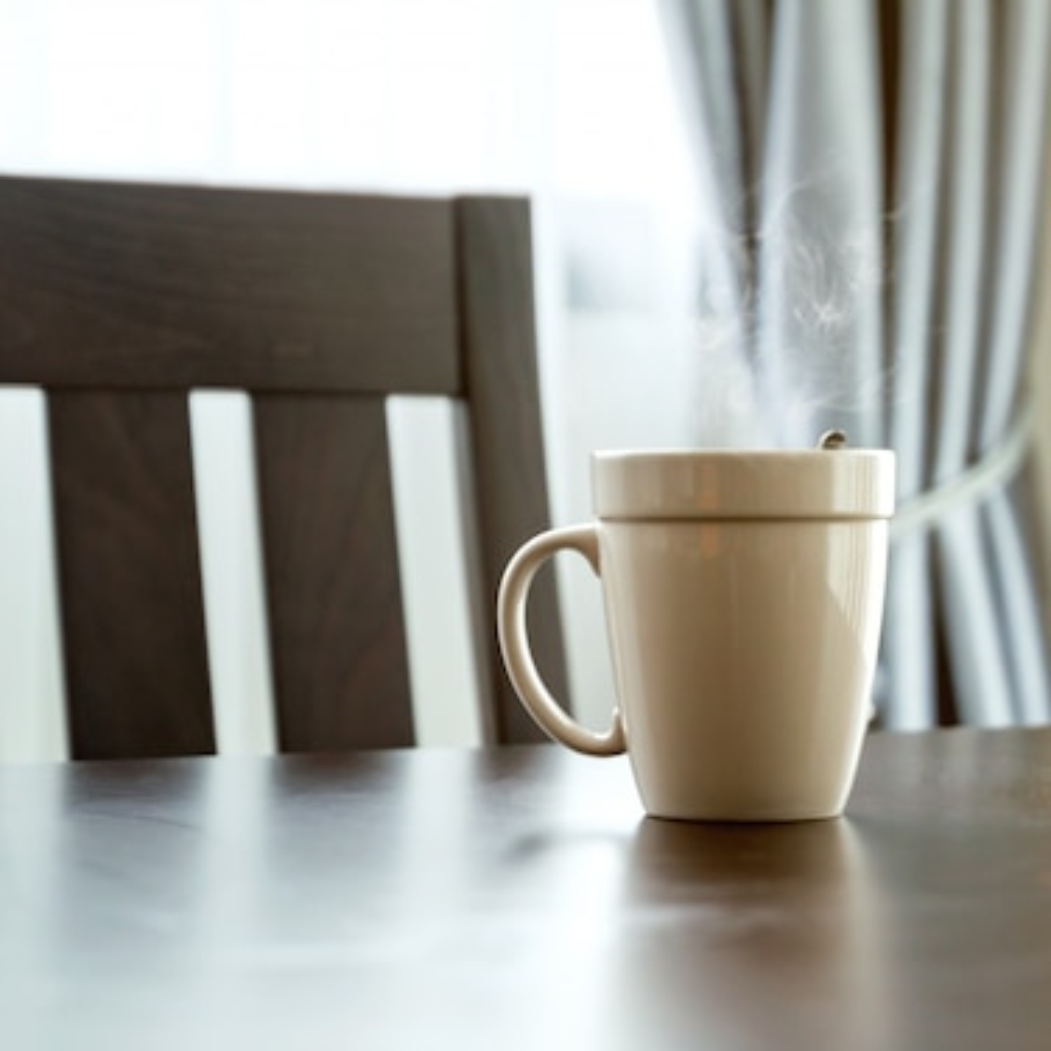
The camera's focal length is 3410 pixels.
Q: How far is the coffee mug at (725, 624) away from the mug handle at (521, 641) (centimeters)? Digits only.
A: 8.8
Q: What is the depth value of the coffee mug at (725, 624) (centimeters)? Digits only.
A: 97.5
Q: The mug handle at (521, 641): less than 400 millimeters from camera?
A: no
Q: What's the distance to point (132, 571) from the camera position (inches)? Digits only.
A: 53.4
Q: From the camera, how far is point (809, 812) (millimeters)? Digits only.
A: 979
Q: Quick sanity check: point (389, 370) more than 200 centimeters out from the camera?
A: no
